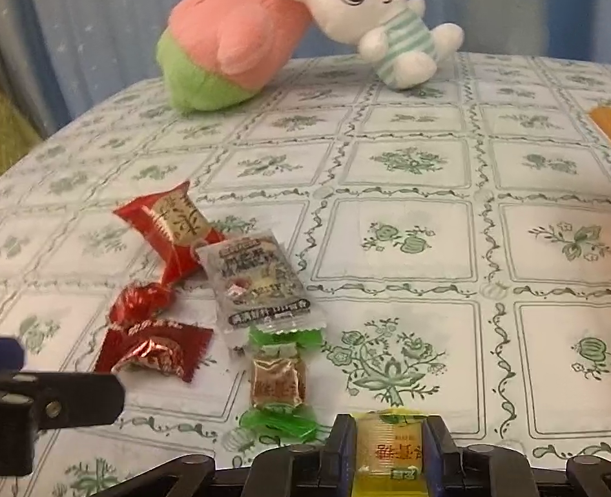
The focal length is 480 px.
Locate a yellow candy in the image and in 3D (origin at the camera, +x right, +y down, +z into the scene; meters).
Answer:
(389, 462), at (0.021, 0.056, 0.117)

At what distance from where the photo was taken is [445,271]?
0.229 m

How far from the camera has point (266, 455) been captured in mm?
89

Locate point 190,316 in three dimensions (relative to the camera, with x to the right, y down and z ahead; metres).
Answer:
(-0.057, 0.032, 0.235)

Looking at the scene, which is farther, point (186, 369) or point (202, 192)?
point (202, 192)

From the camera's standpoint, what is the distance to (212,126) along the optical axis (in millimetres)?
447

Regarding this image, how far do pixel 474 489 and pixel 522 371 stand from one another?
0.107 meters

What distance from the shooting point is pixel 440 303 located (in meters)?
0.211

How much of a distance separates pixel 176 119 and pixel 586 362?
1.469 ft

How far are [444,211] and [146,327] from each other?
0.172m

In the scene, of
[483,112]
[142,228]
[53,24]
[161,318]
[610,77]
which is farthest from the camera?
[53,24]

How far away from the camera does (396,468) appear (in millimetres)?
115

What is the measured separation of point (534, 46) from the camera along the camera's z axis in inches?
22.37

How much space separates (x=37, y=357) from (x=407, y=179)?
0.801 feet

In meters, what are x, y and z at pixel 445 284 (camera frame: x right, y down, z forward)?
(0.066, 0.017, 0.221)

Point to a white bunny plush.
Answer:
(377, 16)

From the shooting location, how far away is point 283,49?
0.455m

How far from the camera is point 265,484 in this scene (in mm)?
77
